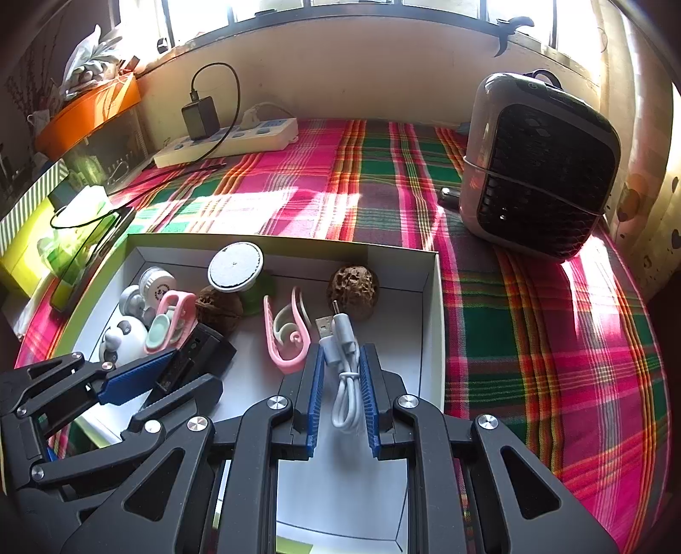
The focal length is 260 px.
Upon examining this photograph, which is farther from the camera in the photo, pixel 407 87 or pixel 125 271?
pixel 407 87

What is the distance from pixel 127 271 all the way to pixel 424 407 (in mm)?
236

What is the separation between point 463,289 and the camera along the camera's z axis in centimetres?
15.8

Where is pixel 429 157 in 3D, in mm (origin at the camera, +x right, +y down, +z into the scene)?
(112, -158, 281)

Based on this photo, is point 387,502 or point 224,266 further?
point 224,266

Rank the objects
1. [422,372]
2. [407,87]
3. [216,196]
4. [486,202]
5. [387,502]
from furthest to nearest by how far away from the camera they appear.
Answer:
[407,87], [216,196], [486,202], [422,372], [387,502]

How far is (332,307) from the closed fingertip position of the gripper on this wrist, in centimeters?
2.7

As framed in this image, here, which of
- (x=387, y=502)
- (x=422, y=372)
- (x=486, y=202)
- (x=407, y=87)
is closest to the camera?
(x=387, y=502)

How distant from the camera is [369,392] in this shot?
0.085 metres

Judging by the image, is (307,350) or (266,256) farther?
(266,256)

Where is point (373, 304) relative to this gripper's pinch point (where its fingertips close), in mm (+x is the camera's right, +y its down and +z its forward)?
(17, -27, 4)

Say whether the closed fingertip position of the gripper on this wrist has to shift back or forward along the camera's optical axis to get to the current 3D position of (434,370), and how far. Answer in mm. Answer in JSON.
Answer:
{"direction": "back", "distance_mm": 25}

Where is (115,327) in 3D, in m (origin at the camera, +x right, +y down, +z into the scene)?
(-0.147, 0.027, 0.125)

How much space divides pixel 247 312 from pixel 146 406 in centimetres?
8.3

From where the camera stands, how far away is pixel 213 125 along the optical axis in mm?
327

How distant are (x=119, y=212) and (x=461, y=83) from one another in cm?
52.7

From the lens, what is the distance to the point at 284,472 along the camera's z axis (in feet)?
0.326

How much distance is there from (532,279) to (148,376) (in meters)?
0.258

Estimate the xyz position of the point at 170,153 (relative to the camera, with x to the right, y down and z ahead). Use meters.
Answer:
(-0.276, -0.217, 0.325)

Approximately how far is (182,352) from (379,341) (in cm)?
10.6

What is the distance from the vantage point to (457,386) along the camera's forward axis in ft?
0.397

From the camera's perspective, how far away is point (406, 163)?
268mm

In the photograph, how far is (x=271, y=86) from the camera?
1.118 ft

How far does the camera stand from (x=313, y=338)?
142 mm

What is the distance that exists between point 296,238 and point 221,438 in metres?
0.108

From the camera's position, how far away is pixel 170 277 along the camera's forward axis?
0.502ft

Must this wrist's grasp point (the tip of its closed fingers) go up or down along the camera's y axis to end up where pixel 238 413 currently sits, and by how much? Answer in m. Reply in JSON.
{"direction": "down", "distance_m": 0.030}
